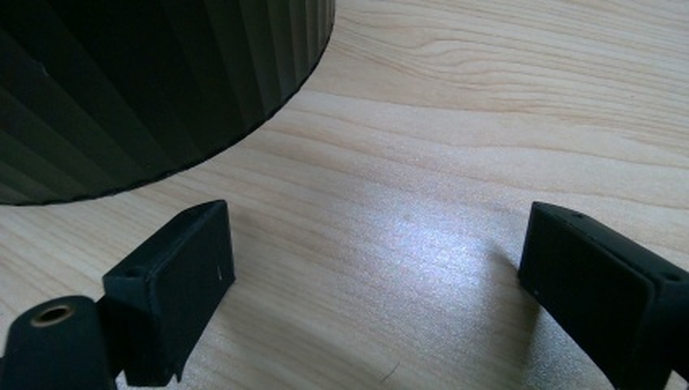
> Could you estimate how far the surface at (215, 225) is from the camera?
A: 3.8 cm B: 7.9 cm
B
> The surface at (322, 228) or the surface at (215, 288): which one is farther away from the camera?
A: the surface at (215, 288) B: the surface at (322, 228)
B
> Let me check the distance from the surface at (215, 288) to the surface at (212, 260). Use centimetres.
0.7 cm
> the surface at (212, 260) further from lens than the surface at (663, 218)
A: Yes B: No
B
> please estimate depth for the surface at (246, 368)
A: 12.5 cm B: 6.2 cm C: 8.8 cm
C
